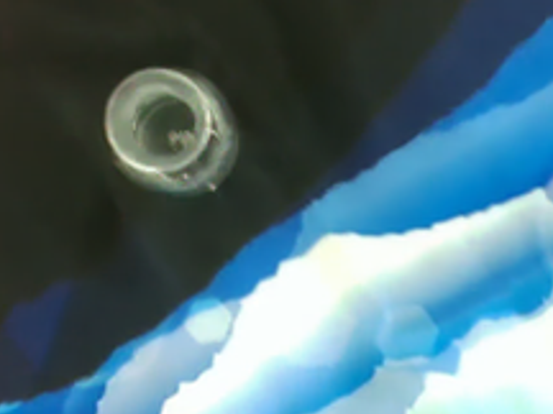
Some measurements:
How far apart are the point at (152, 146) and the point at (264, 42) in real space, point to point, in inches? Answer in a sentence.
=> From the point at (152, 146) to the point at (264, 42) it is 3.8 in.
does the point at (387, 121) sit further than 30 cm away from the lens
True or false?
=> True
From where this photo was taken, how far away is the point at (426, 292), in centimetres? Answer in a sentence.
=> From where the picture was taken, the point at (426, 292) is about 47.1 cm away.
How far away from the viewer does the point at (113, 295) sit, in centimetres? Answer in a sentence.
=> The distance between the lens and the point at (113, 295) is 47.9 cm.
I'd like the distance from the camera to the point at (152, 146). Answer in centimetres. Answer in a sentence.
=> From where the picture was taken, the point at (152, 146) is about 40.3 cm away.
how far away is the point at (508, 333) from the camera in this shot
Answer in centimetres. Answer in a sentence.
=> The distance from the camera to the point at (508, 333) is 46.9 cm.
